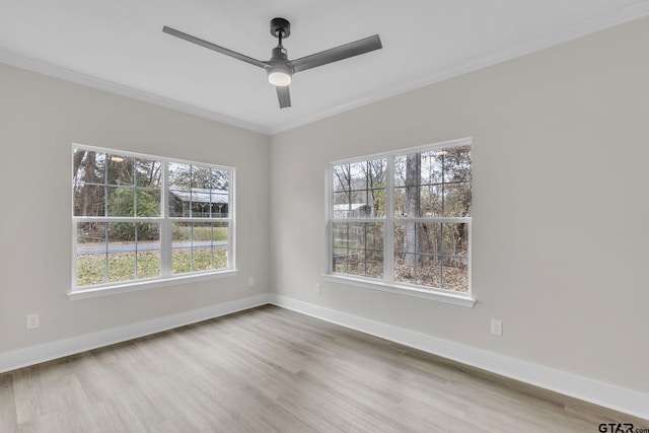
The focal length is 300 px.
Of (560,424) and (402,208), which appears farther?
(402,208)

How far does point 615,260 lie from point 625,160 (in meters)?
0.69

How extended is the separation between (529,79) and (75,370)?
4.52 meters

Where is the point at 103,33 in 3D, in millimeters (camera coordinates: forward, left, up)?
(2270, 1685, 1394)

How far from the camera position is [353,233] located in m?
3.75

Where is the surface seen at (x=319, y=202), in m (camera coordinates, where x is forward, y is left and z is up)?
(3.98, 0.06, 0.19)

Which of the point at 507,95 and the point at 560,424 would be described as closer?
the point at 560,424

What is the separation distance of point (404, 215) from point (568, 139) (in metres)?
1.51

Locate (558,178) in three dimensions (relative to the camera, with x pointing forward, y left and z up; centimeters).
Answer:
(229, -180, 29)

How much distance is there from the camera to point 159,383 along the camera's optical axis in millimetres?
2361

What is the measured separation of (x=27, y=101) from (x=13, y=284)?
163cm

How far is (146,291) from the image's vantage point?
3.40m

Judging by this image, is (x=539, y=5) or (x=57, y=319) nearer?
(x=539, y=5)

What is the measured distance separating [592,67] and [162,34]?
320 cm

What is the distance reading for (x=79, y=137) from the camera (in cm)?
295

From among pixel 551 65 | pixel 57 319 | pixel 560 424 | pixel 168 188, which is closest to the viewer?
pixel 560 424

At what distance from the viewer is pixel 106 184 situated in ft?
10.5

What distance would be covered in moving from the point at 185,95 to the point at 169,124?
42 cm

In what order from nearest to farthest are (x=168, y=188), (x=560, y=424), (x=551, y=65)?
(x=560, y=424), (x=551, y=65), (x=168, y=188)

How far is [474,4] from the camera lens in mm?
1965

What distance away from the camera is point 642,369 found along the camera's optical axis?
1981 mm

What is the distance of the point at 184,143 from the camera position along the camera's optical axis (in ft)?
12.2

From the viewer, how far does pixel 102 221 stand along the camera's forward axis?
10.3 ft
